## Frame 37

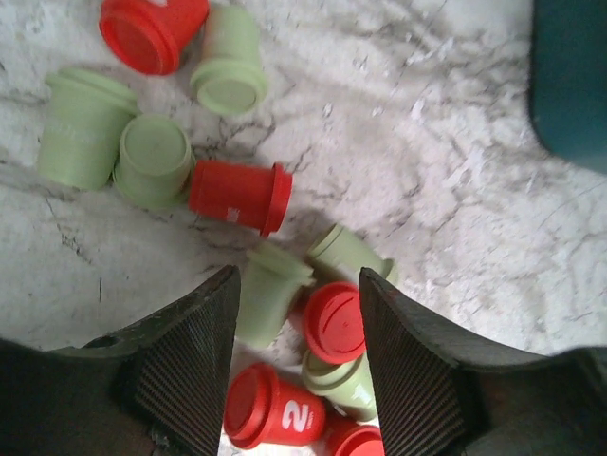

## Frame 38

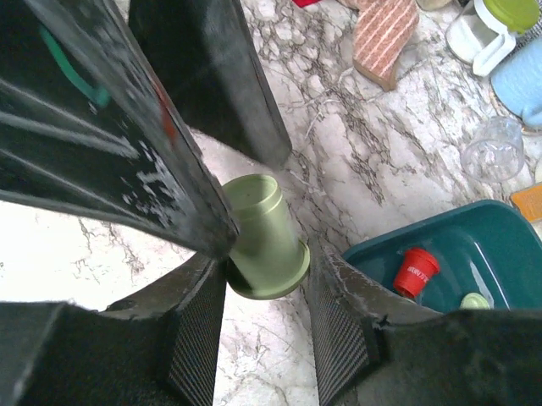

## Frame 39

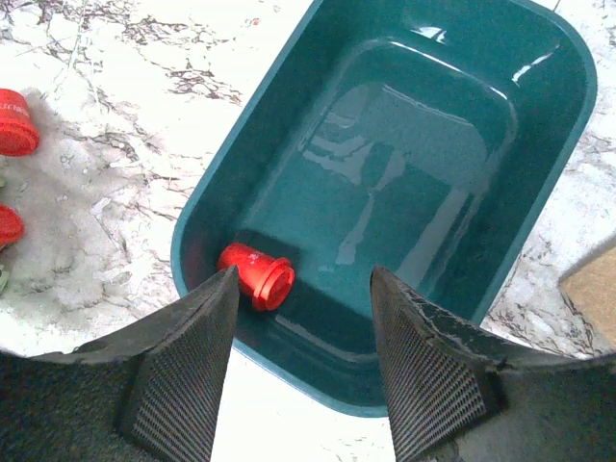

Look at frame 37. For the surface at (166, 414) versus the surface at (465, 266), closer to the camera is the surface at (166, 414).
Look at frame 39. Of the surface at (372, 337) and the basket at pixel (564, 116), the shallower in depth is the basket at pixel (564, 116).
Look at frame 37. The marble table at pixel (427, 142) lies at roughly 243 mm from the camera.
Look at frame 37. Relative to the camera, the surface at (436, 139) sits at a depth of 247 mm.
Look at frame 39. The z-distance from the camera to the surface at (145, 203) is 280 mm.
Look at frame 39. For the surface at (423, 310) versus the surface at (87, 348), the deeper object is the surface at (423, 310).
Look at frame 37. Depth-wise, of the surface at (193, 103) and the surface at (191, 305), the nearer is the surface at (191, 305).
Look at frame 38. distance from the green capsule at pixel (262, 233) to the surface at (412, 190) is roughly 329 mm
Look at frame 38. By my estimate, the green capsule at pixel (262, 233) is 115 mm from the camera.
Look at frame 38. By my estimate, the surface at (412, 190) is 395 mm from the camera.
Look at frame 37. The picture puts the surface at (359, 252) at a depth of 186 mm.
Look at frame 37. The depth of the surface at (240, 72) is 161 mm.
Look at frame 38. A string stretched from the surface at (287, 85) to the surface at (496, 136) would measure 299 mm.
